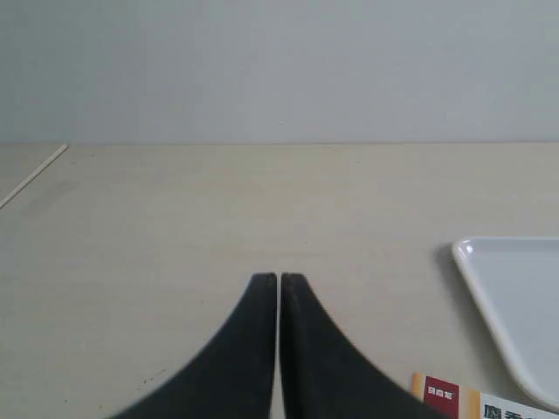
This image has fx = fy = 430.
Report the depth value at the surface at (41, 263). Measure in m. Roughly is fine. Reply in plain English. Roughly 0.45 m.
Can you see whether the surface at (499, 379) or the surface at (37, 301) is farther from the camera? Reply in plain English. The surface at (37, 301) is farther.
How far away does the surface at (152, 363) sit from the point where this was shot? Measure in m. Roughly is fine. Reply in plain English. About 0.34 m.
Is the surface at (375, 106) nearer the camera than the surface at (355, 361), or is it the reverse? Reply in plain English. The surface at (355, 361) is nearer.
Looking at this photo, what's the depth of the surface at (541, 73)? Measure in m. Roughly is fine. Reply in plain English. Looks like 0.62 m.
